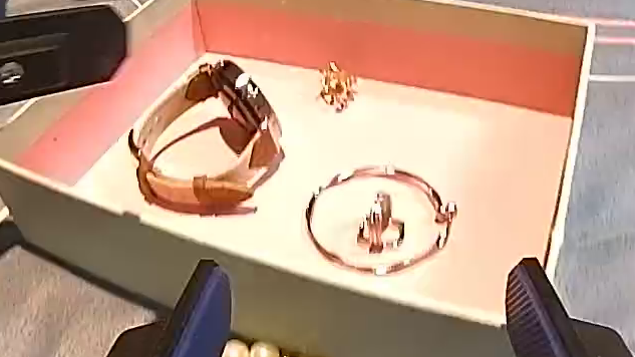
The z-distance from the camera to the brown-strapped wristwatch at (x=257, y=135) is 9 inches.
